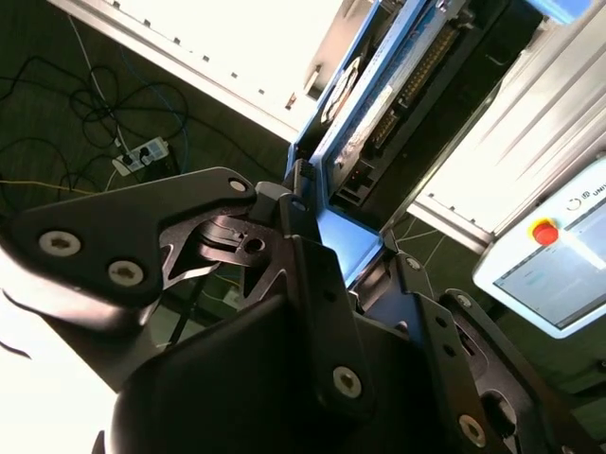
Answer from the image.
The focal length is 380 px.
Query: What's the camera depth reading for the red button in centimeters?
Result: 49.8 cm
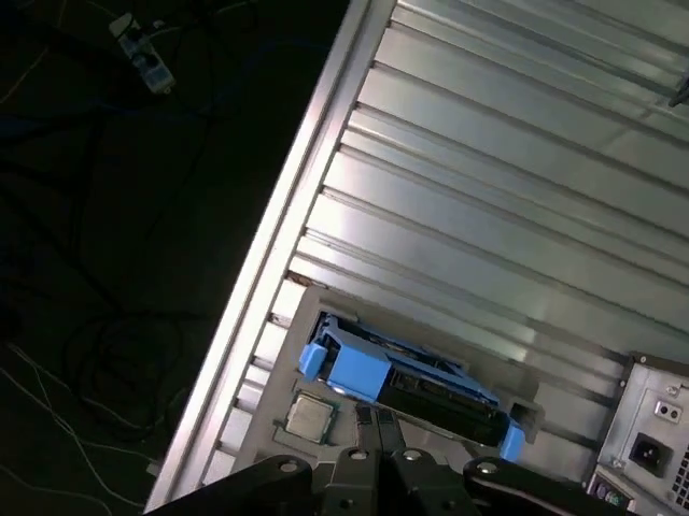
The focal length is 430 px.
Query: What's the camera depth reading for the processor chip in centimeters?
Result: 34.5 cm
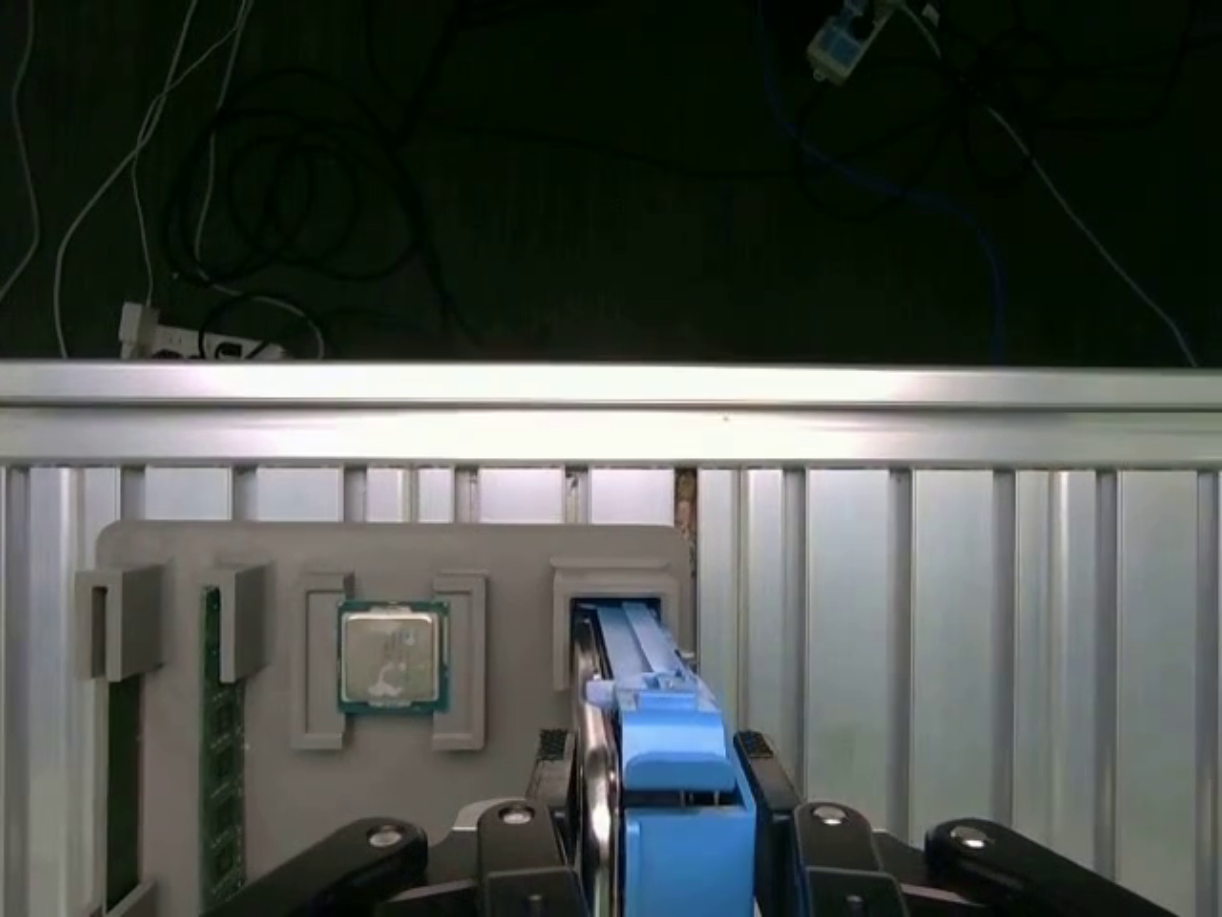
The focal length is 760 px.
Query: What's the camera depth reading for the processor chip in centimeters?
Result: 25.0 cm
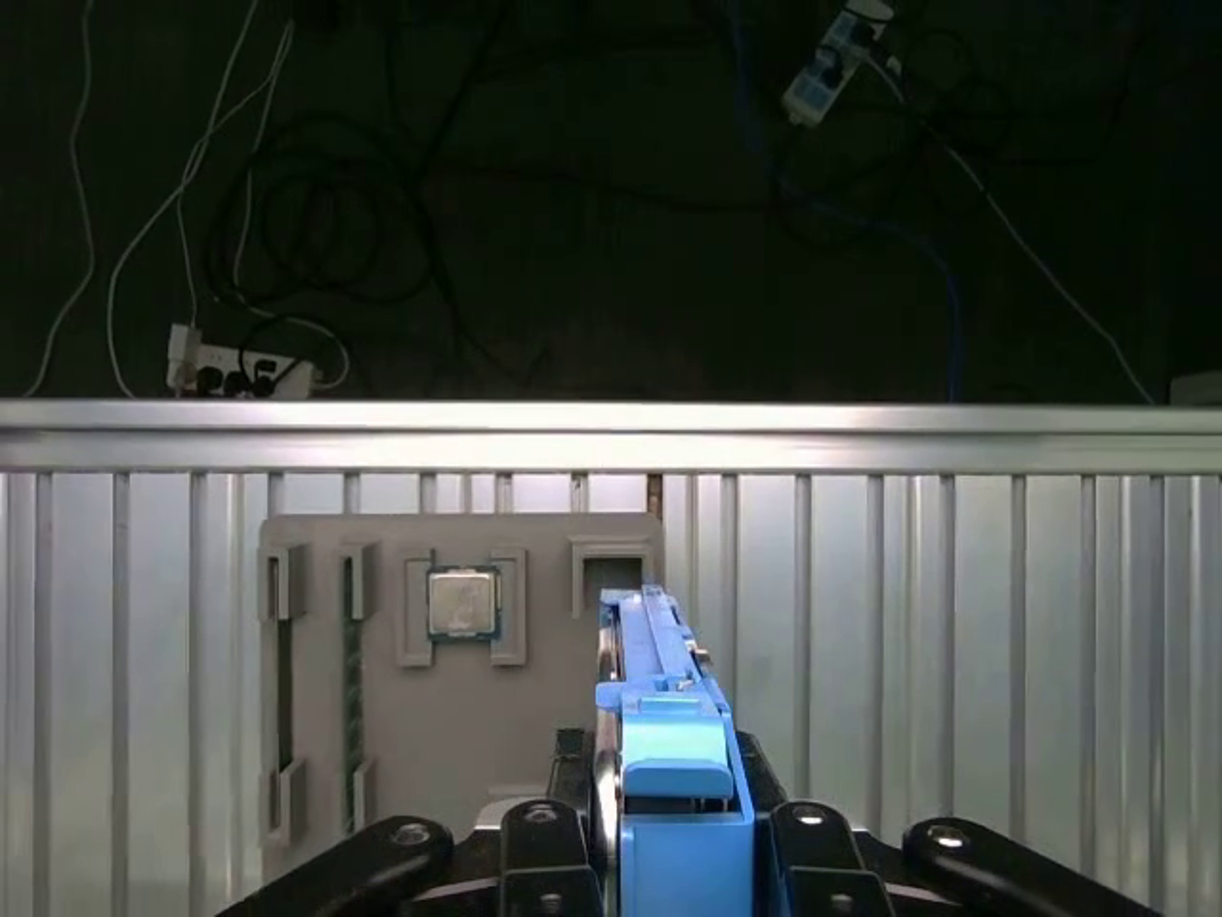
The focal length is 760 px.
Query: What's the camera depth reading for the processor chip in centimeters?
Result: 37.7 cm
